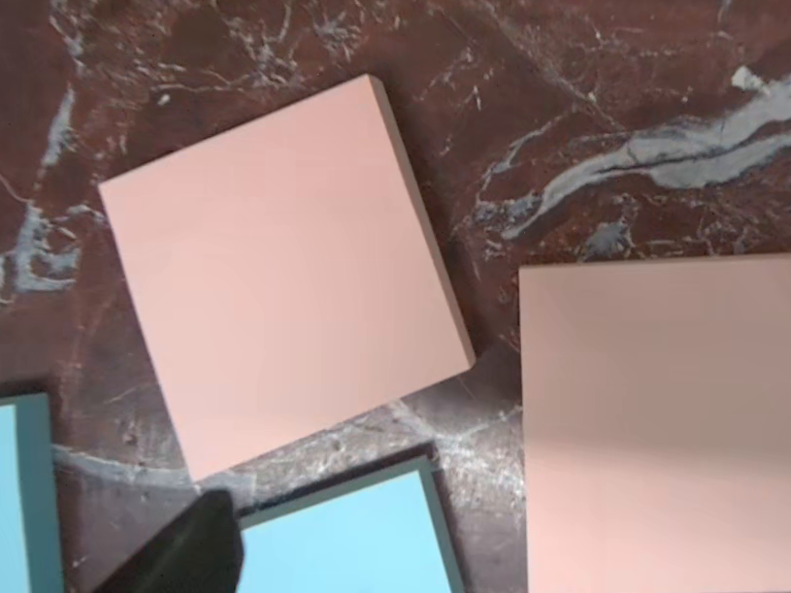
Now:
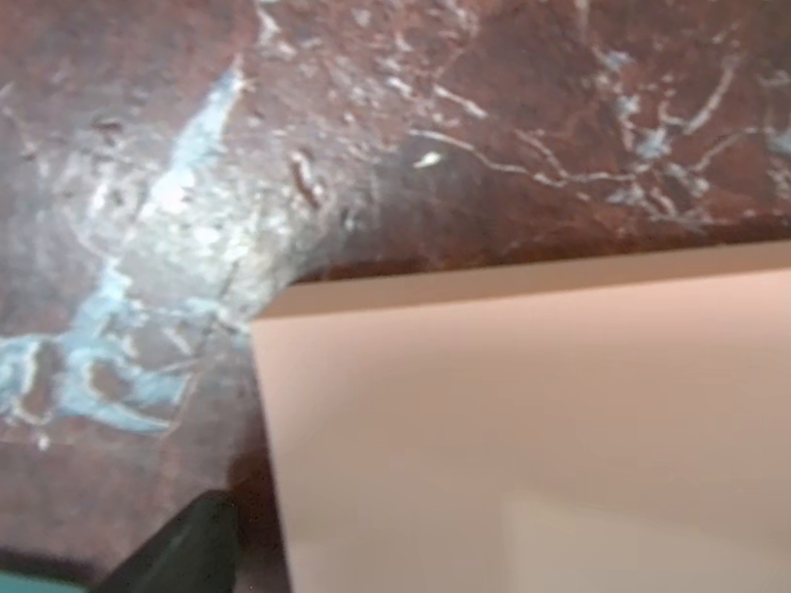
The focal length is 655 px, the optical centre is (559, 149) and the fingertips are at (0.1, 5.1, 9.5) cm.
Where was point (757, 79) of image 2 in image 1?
[302, 6]
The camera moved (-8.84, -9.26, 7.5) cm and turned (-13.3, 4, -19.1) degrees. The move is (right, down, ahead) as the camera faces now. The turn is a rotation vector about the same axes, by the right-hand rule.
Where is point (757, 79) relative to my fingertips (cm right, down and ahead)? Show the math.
Same point in image 1: (302, 6)
Lens distortion: small
Without the rotation = (302, 6) rotated by (13.3, -4, 19.1) degrees = (316, -268)
Shift in x = 316 − 757 = -441 px
Pixels from centre = 316 − 559 = -243 px
Depth = (focal length × move right − pixels from centre × move ahead) ÷ shift = (655 × (-8.84) − (-243) × 7.5) ÷ (-441) = (-5790.2 − (-1822.5)) ÷ (-441) = -3967.7 ÷ (-441) = 9.0 cm
Right of the camera = (x − centre x) × depth ÷ focal length = (757 − 559) × 9.0 ÷ 655 = 2.7 cm
Down from the camera = (y − centre y) × depth ÷ focal length = (79 − 149) × 9.0 ÷ 655 = -1.0 cm
Offset = (right, down, depth) − fingertips = (2.7, -1.0, 9.0) − (0.1, 5.1, 9.5) = (2.6, -6.1, -0.5) cm
Between the fingers? no
